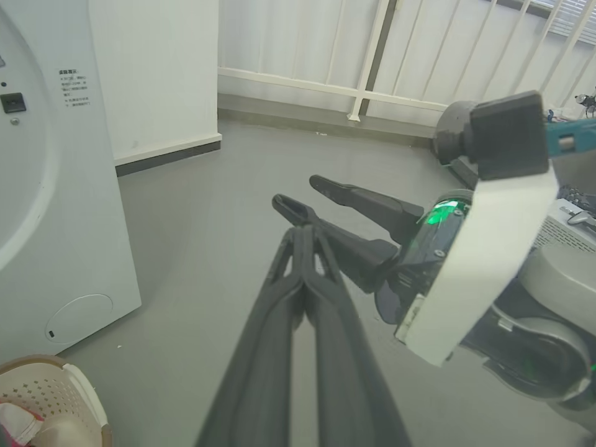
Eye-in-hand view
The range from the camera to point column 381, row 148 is 1.804 metres.
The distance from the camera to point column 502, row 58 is 1.772 metres.
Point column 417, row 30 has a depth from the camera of 1.740 metres.
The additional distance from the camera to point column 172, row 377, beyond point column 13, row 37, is 0.282 metres.
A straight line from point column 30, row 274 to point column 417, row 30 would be 2.099 metres long.
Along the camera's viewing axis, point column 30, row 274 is 0.468 metres out.
